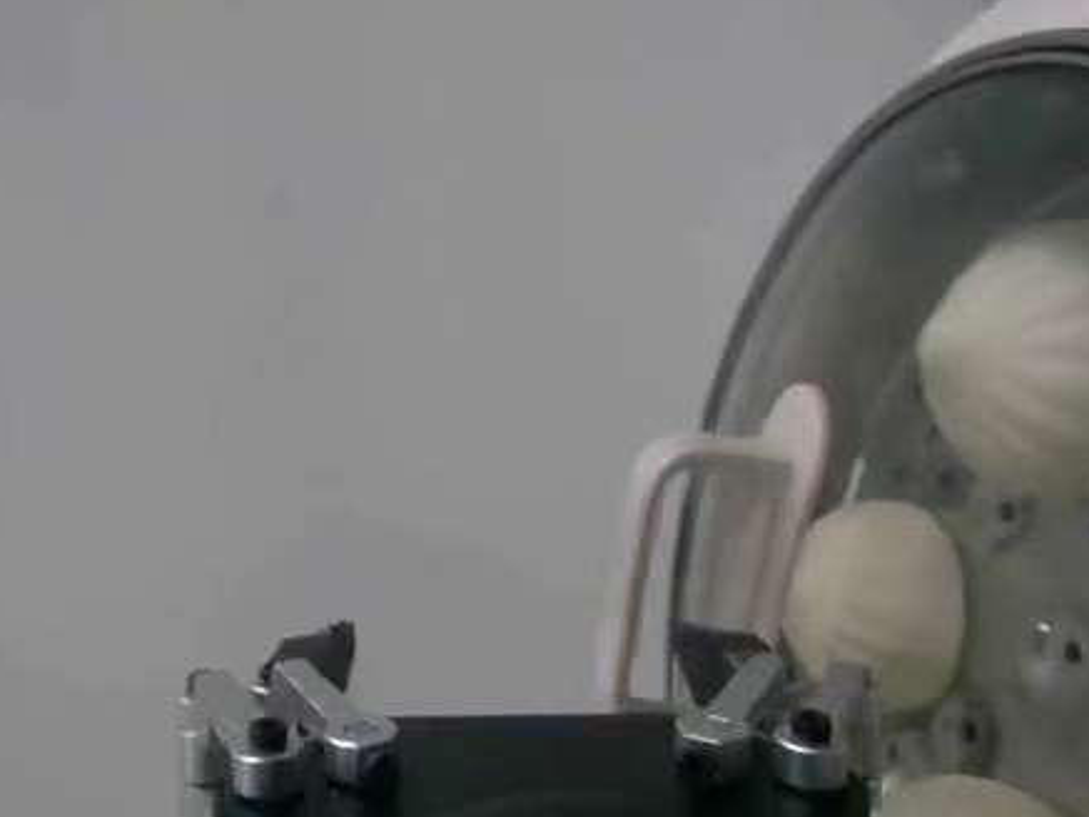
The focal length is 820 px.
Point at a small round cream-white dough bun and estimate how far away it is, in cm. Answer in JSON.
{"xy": [1070, 332], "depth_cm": 21.6}
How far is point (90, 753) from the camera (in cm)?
56.1
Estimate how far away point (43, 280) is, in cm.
54.5
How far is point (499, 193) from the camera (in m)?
0.545
